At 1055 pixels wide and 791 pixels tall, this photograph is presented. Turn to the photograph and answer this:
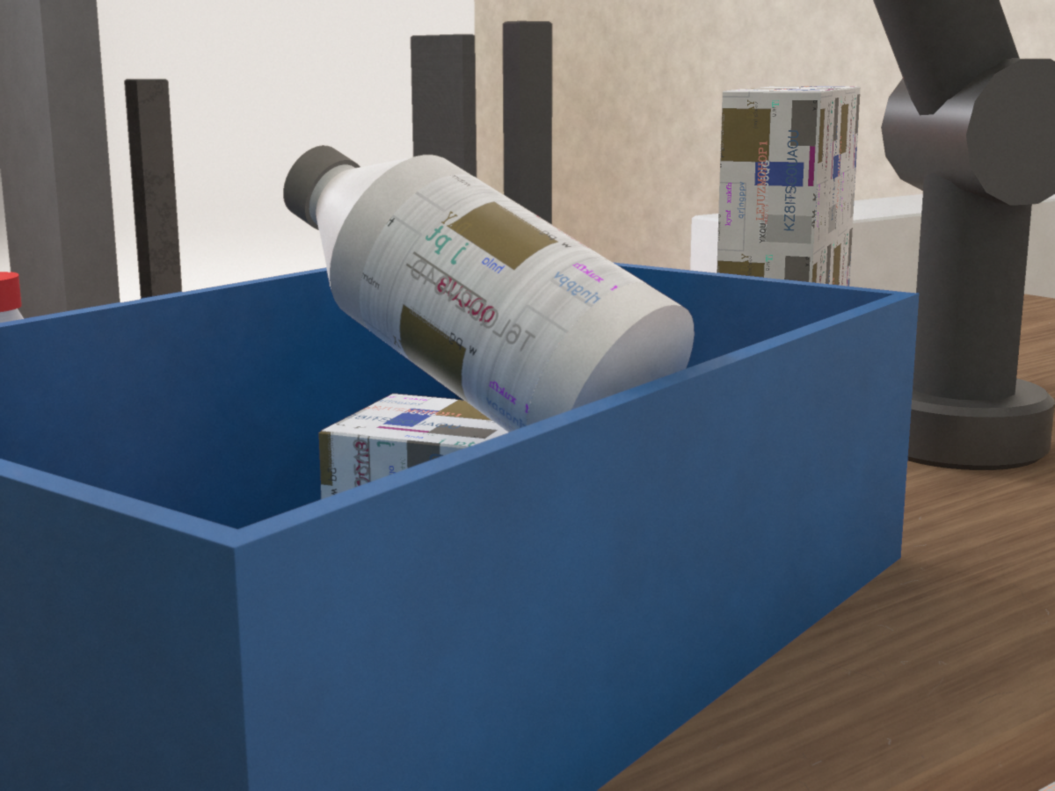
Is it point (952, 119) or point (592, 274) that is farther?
point (952, 119)

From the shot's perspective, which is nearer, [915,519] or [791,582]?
[791,582]

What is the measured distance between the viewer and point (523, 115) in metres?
2.459

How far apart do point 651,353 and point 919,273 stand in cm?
35.9

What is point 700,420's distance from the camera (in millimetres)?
427

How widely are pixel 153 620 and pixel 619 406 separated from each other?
15.0 cm

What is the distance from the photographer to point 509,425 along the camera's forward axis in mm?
443

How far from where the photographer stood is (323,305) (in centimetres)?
63.8

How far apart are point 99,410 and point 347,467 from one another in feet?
0.379

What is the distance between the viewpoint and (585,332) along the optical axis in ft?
1.373

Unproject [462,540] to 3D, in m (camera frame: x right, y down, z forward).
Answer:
(-0.016, 0.037, 0.335)

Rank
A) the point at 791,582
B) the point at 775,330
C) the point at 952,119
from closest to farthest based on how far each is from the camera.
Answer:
the point at 791,582 < the point at 775,330 < the point at 952,119

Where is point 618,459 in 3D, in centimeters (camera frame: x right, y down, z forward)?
(2.7, 1.9, 39.0)

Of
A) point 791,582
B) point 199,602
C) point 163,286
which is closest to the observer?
point 199,602

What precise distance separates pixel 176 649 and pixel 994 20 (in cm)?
56.0

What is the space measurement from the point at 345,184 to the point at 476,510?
187 millimetres

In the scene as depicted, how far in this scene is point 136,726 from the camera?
30.8 cm

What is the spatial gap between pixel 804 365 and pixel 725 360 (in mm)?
56

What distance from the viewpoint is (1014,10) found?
11.812 feet

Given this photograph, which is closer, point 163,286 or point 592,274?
point 592,274

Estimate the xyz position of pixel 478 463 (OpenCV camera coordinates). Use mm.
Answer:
(-12, 17, 336)

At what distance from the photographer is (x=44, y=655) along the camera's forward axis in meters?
0.327

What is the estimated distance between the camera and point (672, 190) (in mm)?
4843
